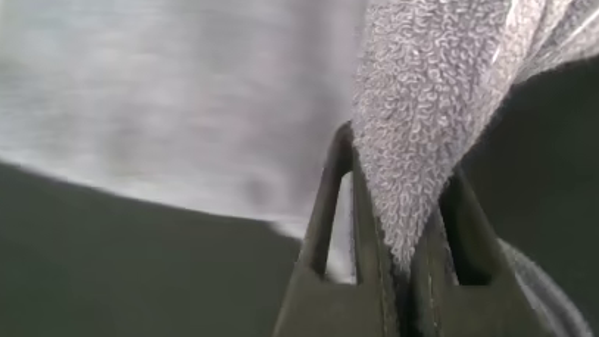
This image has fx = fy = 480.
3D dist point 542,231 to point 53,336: 0.267 m
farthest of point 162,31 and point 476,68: Point 162,31
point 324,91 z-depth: 0.222 m
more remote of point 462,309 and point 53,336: Point 53,336
